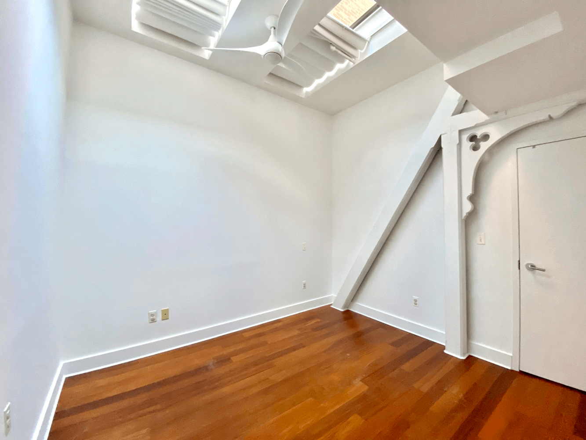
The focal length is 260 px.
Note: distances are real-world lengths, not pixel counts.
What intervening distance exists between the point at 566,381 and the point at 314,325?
2223 mm

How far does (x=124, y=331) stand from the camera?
2.40 m

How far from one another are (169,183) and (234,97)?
1350 millimetres

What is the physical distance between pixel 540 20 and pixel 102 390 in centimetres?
373

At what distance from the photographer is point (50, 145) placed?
1717 millimetres

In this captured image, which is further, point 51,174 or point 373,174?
point 373,174

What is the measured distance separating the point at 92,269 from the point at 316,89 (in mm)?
3232

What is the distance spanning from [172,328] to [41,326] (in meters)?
1.20

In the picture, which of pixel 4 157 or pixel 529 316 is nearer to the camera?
pixel 4 157

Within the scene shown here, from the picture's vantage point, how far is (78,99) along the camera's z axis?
87.3 inches

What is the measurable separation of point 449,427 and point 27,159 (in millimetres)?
2856

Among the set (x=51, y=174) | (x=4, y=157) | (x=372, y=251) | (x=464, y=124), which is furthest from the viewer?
(x=372, y=251)

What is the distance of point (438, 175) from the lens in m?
2.86

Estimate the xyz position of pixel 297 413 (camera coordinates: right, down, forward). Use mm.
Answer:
(30, 1329, 1756)

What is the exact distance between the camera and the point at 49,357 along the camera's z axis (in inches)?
69.5

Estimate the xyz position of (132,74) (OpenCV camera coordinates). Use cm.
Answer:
(-157, -142, 249)

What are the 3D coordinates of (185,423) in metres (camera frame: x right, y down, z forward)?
(-0.71, 1.34, 1.68)

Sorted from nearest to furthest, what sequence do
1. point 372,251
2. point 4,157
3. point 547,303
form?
point 4,157 < point 547,303 < point 372,251

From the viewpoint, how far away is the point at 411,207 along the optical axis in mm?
3115

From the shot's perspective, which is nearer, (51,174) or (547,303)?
(51,174)

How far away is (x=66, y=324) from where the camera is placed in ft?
7.06

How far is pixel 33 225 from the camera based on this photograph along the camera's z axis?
4.64 ft

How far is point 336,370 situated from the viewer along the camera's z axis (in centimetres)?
226
